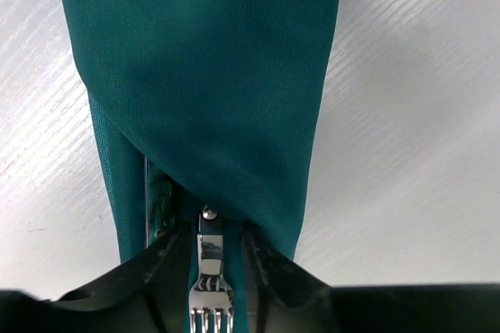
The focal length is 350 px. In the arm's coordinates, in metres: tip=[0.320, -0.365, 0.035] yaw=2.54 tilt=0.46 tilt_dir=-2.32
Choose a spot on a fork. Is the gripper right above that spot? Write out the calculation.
Fork: at (212, 293)
Spot straight below the gripper: (215, 226)
Offset right in the picture ≈ -0.003 m
Offset up in the picture ≈ -0.032 m
Picture right, in the arm's axes = (cos(yaw), sin(yaw)) = (cos(2.54), sin(2.54)) = (-0.824, 0.566)
Picture up, in the arm's axes = (-sin(yaw), cos(yaw)) = (-0.566, -0.824)
Move = offset right * picture right + offset up * picture up = -0.003 * (-0.824, 0.566) + (-0.032) * (-0.566, -0.824) = (0.021, 0.025) m
New position = tip + move = (0.320, -0.365) + (0.021, 0.025) = (0.341, -0.340) m
Length of the move = sqrt(0.021^2 + 0.025^2) = 0.033 m
Lined up (within 0.02 m)? 0.033 >= 0.02, so no
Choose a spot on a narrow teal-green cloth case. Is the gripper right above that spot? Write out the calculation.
Narrow teal-green cloth case: at (202, 61)
Spot straight below the gripper: (215, 226)
Offset right in the picture ≈ -0.003 m
Offset up in the picture ≈ 0.067 m
Picture right, in the arm's axes = (cos(yaw), sin(yaw)) = (cos(2.54), sin(2.54)) = (-0.824, 0.566)
Picture up, in the arm's axes = (-sin(yaw), cos(yaw)) = (-0.566, -0.824)
Move = offset right * picture right + offset up * picture up = -0.003 * (-0.824, 0.566) + 0.067 * (-0.566, -0.824) = (-0.035, -0.057) m
New position = tip + move = (0.320, -0.365) + (-0.035, -0.057) = (0.285, -0.422) m
Length of the move = sqrt((-0.035)^2 + (-0.057)^2) = 0.067 m
Lined up (within 0.02 m)? 0.067 >= 0.02, so no
